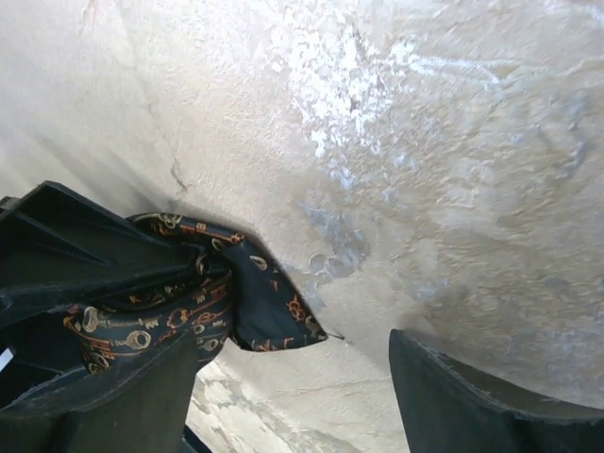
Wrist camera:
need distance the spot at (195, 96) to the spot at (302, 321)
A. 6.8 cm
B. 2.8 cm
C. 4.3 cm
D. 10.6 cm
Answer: D.
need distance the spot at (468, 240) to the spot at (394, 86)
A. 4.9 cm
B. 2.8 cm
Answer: A.
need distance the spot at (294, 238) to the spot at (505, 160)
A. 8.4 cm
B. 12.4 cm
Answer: A.
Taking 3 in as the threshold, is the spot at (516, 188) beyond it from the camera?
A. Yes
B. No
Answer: A.
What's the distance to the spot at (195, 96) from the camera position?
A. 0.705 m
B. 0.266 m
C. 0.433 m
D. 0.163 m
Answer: D.
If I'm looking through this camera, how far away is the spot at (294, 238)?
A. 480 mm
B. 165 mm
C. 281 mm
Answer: B.
